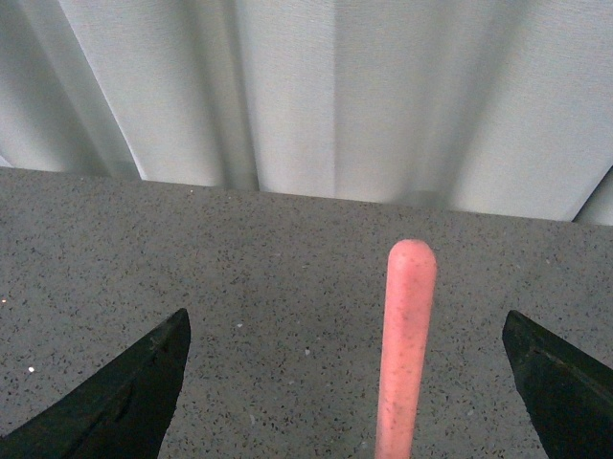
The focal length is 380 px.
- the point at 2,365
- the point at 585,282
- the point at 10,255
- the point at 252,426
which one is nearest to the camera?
the point at 252,426

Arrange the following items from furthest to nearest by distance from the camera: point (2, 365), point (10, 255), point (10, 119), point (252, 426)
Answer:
point (10, 119) → point (10, 255) → point (2, 365) → point (252, 426)

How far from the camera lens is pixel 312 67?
0.849ft

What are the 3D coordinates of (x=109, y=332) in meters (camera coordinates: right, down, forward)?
(-0.146, 0.072, 0.279)

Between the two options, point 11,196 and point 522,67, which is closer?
point 522,67

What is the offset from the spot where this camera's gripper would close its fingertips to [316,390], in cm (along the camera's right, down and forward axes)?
(-0.2, 8.1, 15.1)

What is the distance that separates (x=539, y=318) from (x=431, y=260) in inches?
10.93

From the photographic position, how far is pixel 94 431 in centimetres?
6.2

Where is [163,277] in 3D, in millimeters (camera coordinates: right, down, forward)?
(-117, 36, 309)

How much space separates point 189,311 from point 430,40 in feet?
0.860

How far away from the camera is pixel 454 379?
10.04 inches

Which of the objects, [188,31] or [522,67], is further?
[188,31]

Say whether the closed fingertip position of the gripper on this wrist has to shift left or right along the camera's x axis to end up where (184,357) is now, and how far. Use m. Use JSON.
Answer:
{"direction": "left", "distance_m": 0.039}

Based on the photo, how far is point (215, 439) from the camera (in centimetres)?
23.3

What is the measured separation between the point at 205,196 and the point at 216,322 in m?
0.138

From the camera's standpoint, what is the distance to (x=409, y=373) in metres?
0.069

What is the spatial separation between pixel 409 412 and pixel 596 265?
0.326 metres

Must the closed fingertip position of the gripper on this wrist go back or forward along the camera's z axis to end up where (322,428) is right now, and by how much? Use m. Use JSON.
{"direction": "forward", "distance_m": 0.136}

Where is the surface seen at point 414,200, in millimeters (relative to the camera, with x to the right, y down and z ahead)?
(107, -34, 382)

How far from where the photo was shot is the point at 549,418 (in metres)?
0.082

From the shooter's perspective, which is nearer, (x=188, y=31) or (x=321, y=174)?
(x=188, y=31)

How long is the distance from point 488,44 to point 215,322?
0.926 feet

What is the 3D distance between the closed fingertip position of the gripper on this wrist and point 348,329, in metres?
0.186

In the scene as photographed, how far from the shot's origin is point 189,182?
38.2 centimetres

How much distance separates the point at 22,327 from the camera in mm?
282

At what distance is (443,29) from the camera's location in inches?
10.32
